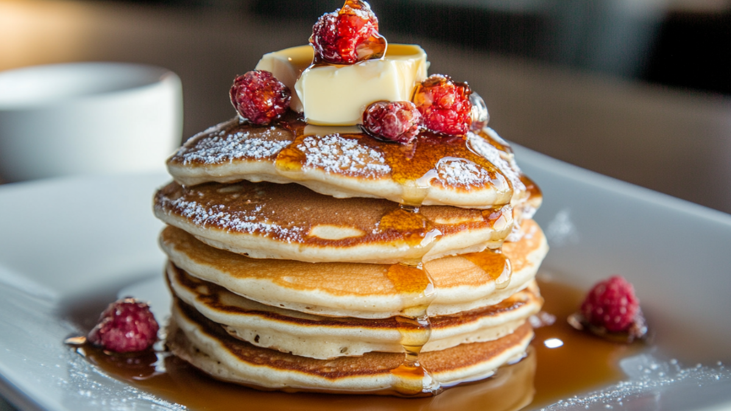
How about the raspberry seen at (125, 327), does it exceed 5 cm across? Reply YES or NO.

NO

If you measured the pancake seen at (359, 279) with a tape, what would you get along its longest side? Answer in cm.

Lengthwise, the pancake seen at (359, 279) comes in at around 9.9 cm.

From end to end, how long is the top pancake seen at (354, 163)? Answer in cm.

The physical length of the top pancake seen at (354, 163) comes to roughly 9.6 cm.

